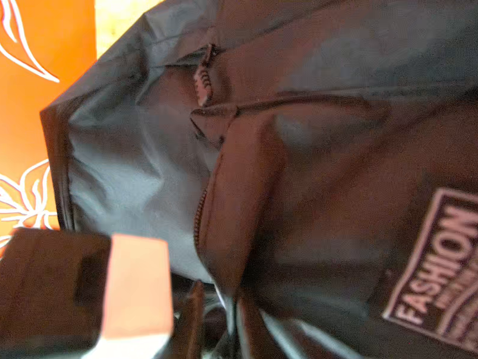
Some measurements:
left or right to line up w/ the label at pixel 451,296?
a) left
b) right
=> b
